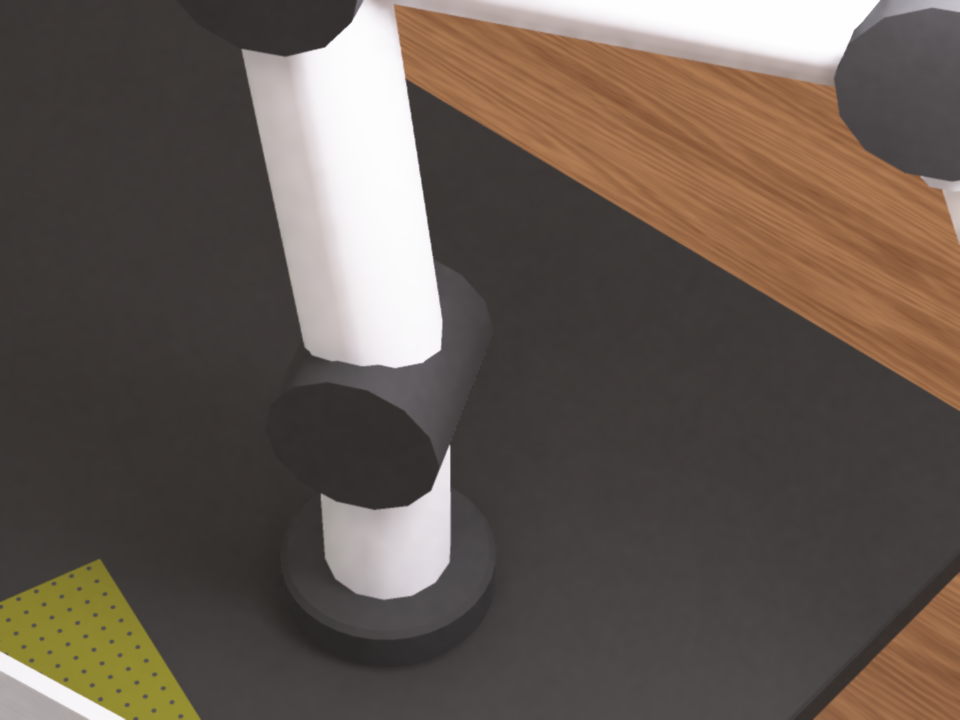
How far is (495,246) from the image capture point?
173.6cm

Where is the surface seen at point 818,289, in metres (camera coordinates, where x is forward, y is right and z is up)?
(2.882, 0.412, 0.086)

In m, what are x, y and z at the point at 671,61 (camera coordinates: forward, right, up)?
(3.185, 0.257, 0.401)

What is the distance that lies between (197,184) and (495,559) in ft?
1.446

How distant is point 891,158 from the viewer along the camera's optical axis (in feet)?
3.800

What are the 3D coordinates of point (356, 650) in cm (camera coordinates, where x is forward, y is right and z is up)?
(146.1, -7.6, -17.9)

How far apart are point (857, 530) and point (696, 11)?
52.8cm

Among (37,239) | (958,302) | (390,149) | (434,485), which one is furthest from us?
(958,302)

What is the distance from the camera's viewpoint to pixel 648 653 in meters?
1.481

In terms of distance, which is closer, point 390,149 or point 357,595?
point 390,149

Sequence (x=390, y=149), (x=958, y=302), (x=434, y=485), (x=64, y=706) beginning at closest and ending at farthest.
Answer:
(x=390, y=149), (x=64, y=706), (x=434, y=485), (x=958, y=302)

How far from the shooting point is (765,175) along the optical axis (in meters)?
3.026

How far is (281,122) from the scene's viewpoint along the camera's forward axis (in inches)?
47.43

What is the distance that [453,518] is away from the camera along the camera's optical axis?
1.511 meters

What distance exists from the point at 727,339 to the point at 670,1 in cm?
57.6

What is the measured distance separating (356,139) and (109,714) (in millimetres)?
350

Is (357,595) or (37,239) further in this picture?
(37,239)

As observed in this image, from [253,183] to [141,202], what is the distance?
8.5cm

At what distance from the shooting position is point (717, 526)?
1553 mm

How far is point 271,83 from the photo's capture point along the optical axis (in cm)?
118.9

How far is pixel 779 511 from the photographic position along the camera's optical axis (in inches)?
61.48

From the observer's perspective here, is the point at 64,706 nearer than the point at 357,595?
Yes

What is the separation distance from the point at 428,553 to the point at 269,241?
14.79 inches
